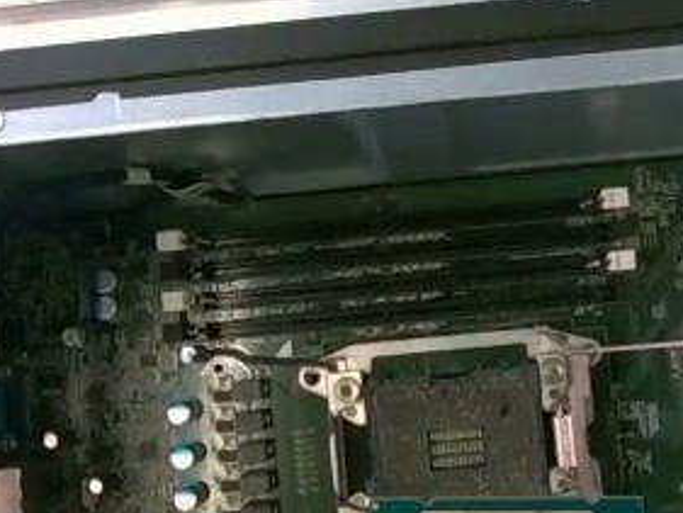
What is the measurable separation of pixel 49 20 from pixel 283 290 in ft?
0.456

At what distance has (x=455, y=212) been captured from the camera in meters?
0.329

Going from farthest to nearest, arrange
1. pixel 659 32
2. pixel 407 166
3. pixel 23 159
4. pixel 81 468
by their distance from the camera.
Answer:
pixel 81 468 → pixel 407 166 → pixel 23 159 → pixel 659 32

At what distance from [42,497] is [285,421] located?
8.4 cm

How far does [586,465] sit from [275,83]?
0.602 ft

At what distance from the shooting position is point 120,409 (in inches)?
13.39

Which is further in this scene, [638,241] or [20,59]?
[638,241]

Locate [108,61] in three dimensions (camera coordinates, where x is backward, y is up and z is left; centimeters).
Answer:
(-19.2, 3.8, 4.5)

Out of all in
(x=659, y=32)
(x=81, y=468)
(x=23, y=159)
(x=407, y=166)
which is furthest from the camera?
(x=81, y=468)

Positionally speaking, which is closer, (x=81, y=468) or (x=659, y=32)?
(x=659, y=32)

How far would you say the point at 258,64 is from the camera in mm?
189

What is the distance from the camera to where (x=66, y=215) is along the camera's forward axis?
0.339 metres

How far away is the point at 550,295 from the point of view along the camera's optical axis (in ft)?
1.055

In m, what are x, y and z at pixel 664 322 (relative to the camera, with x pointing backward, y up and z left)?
(-0.318, -0.022, -0.110)

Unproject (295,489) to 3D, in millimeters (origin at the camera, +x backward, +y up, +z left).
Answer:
(-330, -79, 15)

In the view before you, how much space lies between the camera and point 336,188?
334 millimetres

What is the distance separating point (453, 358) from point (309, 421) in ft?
0.174

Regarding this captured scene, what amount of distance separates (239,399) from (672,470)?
0.148 metres

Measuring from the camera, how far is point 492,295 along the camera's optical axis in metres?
0.325

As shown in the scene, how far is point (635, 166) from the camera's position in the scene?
1.061 ft

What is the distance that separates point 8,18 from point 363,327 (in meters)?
0.179

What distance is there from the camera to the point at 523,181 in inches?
12.82
